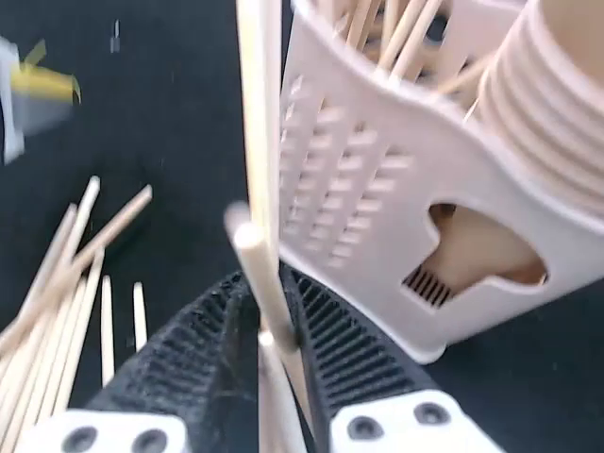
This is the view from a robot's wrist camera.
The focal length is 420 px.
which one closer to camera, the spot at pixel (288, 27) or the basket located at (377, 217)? the basket located at (377, 217)
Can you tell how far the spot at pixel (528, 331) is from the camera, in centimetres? ~28.7 cm
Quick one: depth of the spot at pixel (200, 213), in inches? ~10.8 in
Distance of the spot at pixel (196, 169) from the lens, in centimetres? ~28.8 cm
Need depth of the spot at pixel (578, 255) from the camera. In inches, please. ~5.5 in
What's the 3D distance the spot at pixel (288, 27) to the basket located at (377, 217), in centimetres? ~24.8 cm
